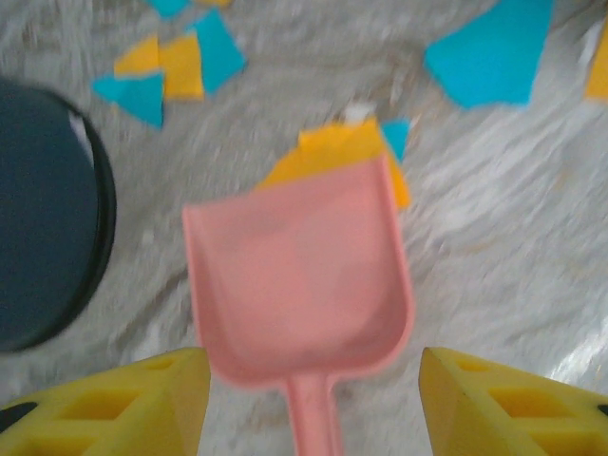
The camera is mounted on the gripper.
So which is further, the point at (121, 55) or the point at (241, 428)?
Answer: The point at (121, 55).
Camera distance of the point at (239, 60)? Roughly is fine.
Answer: Approximately 0.27 m.
How far apart, point to point, are the point at (109, 156) and the point at (163, 114)? Roughly is fine.
Answer: Approximately 0.06 m.
Find the depth of the point at (180, 15). Roughly is fine.
Answer: Approximately 0.28 m.
